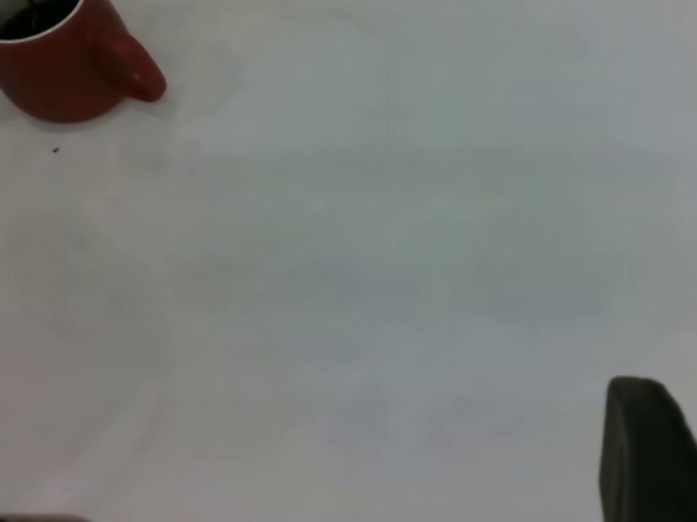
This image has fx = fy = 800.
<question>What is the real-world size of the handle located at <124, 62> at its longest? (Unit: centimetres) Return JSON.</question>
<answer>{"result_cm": 6.2}</answer>
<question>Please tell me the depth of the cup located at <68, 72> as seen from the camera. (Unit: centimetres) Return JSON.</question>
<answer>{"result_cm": 53.6}</answer>
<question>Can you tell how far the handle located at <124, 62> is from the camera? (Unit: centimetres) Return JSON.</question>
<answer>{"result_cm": 53.6}</answer>
